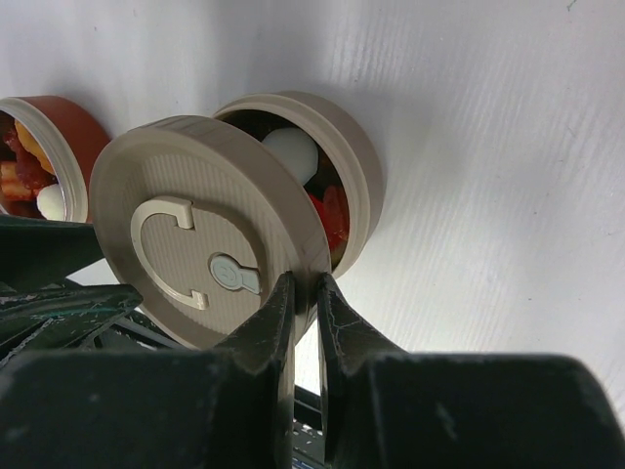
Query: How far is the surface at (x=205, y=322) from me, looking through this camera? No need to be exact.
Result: around 18cm
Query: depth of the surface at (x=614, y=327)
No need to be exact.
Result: around 20cm
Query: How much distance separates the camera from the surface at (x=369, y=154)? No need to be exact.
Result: around 21cm
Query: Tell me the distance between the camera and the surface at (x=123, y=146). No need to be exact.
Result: around 15cm
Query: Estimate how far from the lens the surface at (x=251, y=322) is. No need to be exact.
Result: around 9cm
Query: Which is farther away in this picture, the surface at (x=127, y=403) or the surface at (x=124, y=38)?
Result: the surface at (x=124, y=38)
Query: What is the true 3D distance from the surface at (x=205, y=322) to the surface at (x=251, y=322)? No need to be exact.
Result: around 10cm
